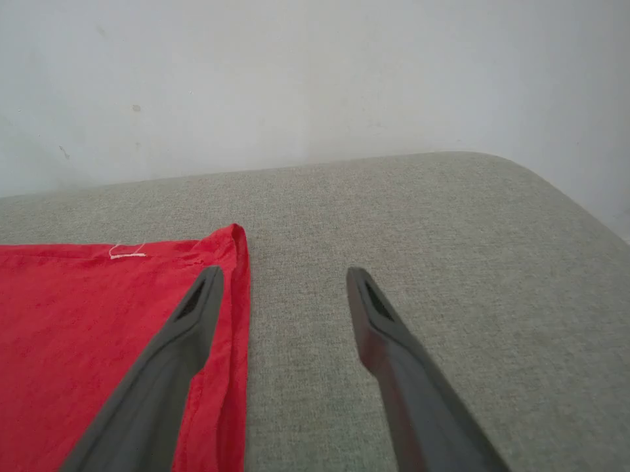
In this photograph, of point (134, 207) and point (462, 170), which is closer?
point (134, 207)

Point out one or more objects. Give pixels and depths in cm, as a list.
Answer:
- white wall (261, 78): 40.6 cm

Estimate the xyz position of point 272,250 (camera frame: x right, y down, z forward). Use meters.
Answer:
(-0.030, 0.010, 0.225)

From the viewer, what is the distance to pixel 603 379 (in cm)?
15.8

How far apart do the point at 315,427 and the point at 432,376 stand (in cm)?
8.8

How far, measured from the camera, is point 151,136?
433mm

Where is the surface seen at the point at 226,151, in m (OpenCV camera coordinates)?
(-0.128, -0.124, 0.461)

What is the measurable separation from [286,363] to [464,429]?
11.0 centimetres

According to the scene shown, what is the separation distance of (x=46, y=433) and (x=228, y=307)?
0.10 metres

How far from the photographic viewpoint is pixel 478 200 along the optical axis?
282 millimetres

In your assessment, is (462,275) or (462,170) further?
(462,170)

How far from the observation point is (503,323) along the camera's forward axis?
18.0cm

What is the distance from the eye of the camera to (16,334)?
16.6 centimetres

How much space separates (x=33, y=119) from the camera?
39.5 cm

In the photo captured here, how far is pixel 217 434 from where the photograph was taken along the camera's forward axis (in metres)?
0.13

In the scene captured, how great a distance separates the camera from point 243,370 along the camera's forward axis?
5.96 inches

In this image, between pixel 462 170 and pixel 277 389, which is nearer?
pixel 277 389

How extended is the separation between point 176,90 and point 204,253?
288mm
